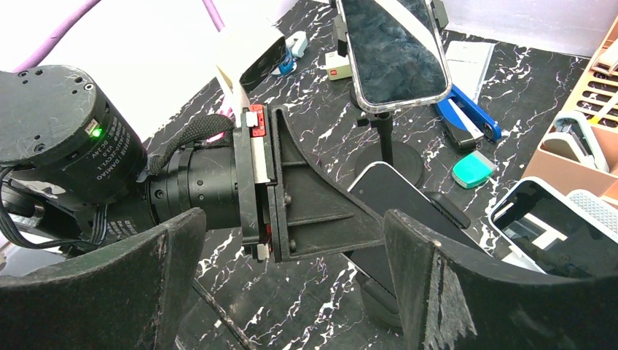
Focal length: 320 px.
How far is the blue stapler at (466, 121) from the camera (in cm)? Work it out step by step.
Physical size ~ 6.7 cm
Edges: (450, 138), (480, 108)
Size in pixels = sqrt((480 - 450)**2 + (138 - 108)**2) = 42 px
Depth = focal length * physical size / size in pixels = 320 * 6.7 / 42 = 51.0 cm
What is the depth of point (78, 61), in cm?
63.3
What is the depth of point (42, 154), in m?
0.130
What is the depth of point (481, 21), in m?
0.630
